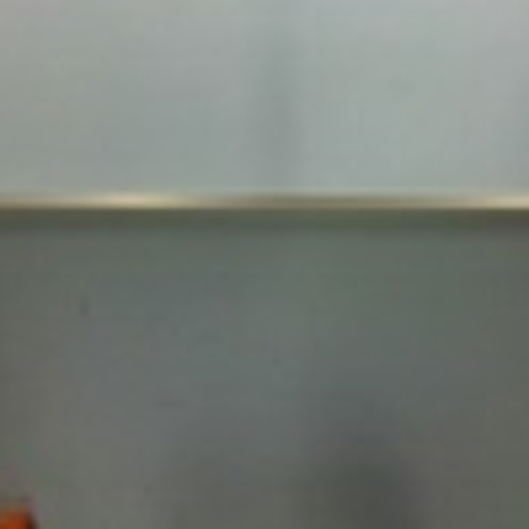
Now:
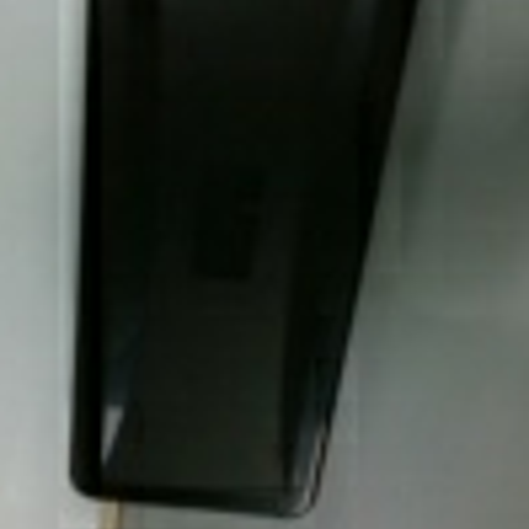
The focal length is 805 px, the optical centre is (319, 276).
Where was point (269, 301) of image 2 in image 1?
out of view
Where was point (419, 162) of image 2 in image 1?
out of view
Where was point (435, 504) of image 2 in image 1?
out of view
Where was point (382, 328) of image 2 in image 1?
out of view
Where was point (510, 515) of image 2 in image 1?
out of view
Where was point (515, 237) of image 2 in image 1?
out of view
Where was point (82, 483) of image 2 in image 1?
out of view
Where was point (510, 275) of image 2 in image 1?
out of view
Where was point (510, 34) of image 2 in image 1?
out of view
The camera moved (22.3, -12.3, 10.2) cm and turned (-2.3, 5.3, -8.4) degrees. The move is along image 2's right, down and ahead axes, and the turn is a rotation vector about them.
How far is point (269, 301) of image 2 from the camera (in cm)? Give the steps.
In image 1: out of view, so can't triangulate
Depth ≈ 14.1 cm
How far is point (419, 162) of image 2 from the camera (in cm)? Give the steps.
In image 1: out of view, so can't triangulate
Depth ≈ 18.3 cm
